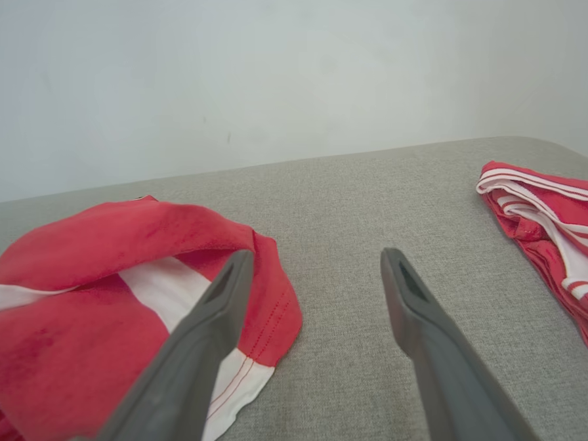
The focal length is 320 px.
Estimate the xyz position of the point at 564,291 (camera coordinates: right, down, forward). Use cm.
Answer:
(15.5, 4.0, 16.5)

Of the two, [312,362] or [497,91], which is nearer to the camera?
[312,362]

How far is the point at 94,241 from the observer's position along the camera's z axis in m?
0.16

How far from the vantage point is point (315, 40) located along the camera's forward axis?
52.8 centimetres

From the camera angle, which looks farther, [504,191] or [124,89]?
[124,89]

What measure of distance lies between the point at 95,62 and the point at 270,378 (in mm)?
592

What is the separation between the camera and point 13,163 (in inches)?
24.93

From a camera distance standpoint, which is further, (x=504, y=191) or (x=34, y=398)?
(x=504, y=191)

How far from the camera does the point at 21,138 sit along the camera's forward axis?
612mm

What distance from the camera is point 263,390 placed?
160 millimetres

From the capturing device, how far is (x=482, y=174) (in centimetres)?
25.4

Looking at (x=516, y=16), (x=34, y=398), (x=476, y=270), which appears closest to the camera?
(x=34, y=398)

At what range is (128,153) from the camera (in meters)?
0.62

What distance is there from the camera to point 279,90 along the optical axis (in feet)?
1.85

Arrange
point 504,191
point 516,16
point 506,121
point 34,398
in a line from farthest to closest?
point 506,121 > point 516,16 > point 504,191 > point 34,398

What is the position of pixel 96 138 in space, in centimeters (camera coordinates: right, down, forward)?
(-34.3, -14.2, 61.0)

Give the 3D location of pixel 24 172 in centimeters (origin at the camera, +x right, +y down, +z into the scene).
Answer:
(-49.3, -8.6, 64.1)

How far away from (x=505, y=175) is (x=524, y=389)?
0.16m

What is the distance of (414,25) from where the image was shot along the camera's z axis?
1.673ft

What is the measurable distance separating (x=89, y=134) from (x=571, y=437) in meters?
0.72

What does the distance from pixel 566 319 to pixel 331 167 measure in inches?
11.06

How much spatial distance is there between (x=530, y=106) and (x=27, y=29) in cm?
83.3

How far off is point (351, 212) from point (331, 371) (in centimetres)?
15.0
